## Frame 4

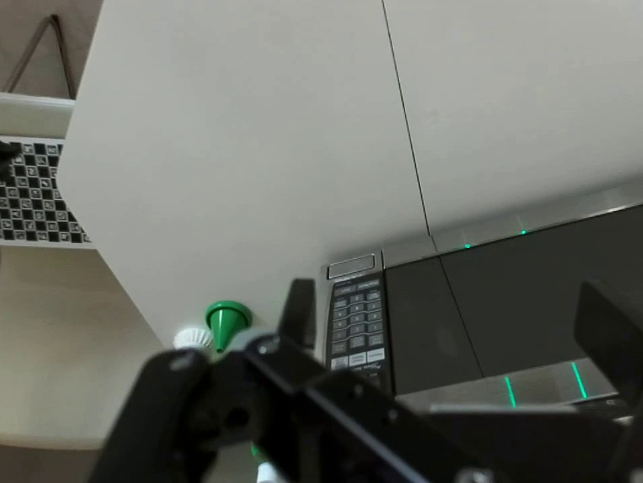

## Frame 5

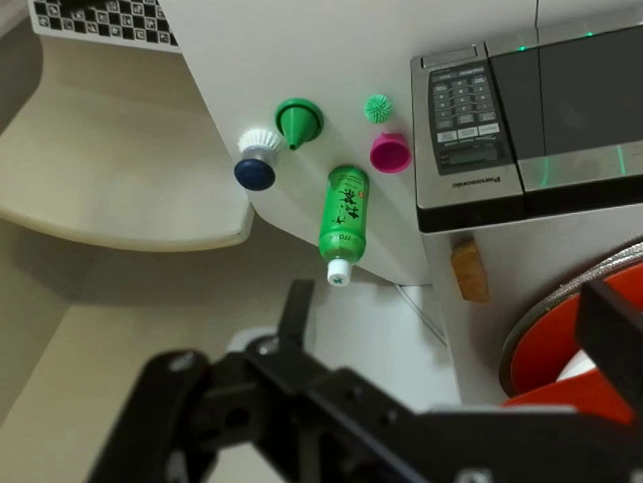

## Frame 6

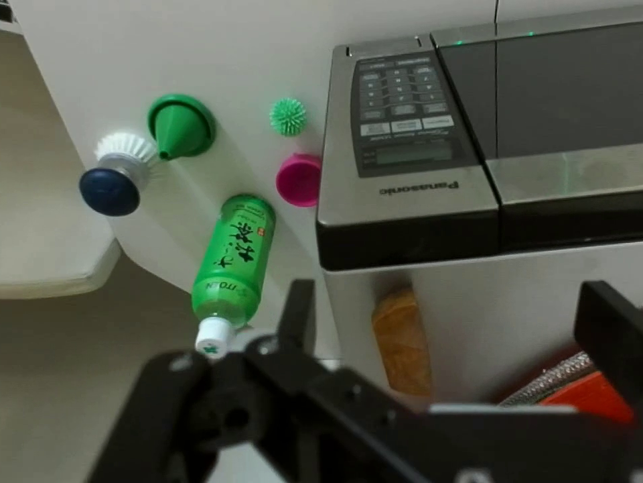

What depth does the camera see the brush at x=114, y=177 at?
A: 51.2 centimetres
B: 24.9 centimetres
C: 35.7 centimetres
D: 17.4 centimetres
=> A
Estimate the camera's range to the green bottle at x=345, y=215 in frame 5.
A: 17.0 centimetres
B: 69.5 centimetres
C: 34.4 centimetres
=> B
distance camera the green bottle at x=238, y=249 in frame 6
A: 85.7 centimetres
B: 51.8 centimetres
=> B
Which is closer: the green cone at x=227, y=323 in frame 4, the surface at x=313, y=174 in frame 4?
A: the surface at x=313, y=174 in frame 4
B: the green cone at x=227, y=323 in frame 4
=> A
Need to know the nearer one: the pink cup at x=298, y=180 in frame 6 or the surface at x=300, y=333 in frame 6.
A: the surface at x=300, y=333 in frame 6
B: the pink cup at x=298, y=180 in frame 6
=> A
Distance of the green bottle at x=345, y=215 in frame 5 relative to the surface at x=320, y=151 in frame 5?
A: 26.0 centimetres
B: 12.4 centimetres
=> B
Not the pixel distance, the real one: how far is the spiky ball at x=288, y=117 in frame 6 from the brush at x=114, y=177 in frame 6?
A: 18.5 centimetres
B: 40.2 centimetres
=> A
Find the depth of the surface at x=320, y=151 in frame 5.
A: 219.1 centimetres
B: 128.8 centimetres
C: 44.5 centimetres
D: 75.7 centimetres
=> D
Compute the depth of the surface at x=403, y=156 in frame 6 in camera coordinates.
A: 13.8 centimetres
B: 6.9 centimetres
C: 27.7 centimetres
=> C
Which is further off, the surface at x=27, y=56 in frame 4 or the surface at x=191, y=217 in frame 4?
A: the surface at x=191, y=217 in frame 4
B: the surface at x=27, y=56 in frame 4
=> B
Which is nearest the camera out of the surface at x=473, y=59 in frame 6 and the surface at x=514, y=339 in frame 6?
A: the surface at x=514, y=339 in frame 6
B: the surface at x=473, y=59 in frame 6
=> A
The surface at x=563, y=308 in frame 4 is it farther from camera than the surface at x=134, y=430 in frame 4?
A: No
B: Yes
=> B
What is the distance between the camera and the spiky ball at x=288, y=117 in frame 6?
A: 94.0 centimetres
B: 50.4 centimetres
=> B
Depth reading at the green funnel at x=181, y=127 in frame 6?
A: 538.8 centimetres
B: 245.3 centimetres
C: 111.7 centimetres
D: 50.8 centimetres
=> D
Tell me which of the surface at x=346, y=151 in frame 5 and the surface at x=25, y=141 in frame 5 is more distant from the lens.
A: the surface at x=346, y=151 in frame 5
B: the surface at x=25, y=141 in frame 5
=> B
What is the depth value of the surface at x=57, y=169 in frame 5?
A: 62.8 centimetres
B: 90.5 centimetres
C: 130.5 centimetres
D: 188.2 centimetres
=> B
